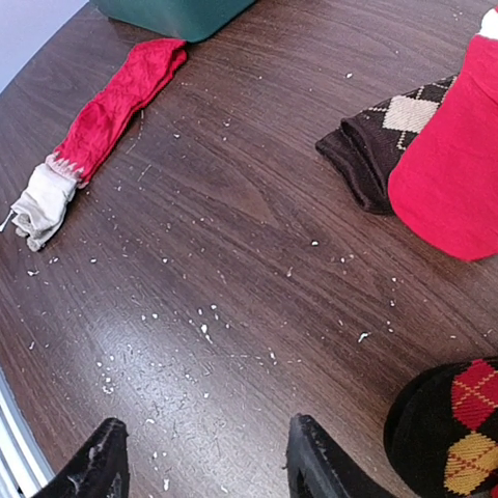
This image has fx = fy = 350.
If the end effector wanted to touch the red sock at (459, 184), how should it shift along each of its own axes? 0.153 m right, 0.054 m up and 0.109 m forward
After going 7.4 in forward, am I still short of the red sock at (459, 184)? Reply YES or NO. NO
